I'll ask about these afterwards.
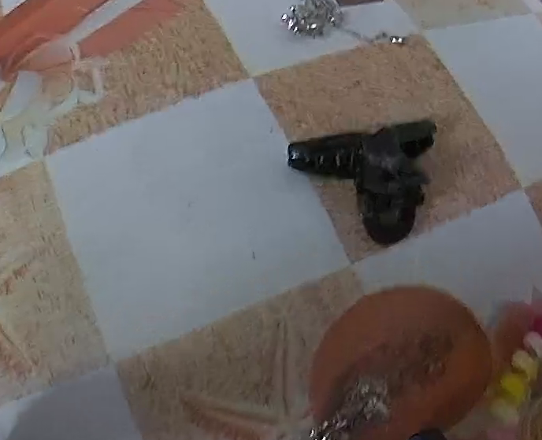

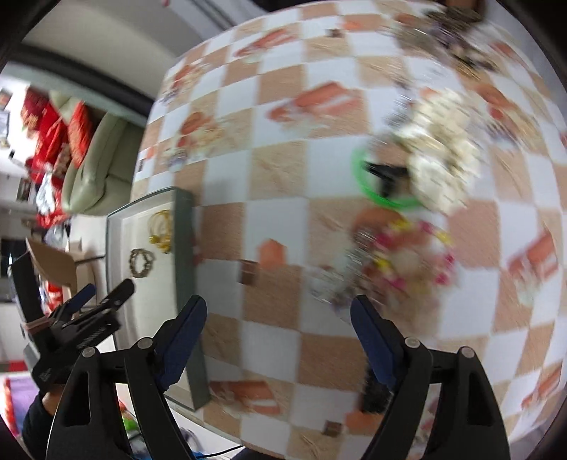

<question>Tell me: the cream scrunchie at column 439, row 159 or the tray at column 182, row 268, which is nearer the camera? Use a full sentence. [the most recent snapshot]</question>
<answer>Out of the cream scrunchie at column 439, row 159 and the tray at column 182, row 268, closest to the camera is the cream scrunchie.</answer>
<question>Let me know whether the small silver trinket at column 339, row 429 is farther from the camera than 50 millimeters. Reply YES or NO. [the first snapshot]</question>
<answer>YES.</answer>
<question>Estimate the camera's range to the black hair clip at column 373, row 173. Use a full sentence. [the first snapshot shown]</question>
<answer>The camera's distance to the black hair clip at column 373, row 173 comes out to 118 millimeters.</answer>
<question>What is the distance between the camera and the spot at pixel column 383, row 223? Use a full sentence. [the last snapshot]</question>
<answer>As far as I can tell, the spot at pixel column 383, row 223 is 172 millimeters from the camera.</answer>
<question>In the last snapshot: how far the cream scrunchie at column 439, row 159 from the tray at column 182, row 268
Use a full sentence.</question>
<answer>Taking depth into account, the cream scrunchie at column 439, row 159 and the tray at column 182, row 268 are 273 millimeters apart.</answer>
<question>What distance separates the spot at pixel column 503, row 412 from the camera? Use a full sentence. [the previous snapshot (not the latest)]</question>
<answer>The distance from the camera to the spot at pixel column 503, row 412 is 116 millimeters.</answer>
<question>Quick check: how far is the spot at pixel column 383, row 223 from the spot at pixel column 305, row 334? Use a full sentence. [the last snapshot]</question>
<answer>As the crow flies, the spot at pixel column 383, row 223 to the spot at pixel column 305, row 334 is 124 millimeters.</answer>
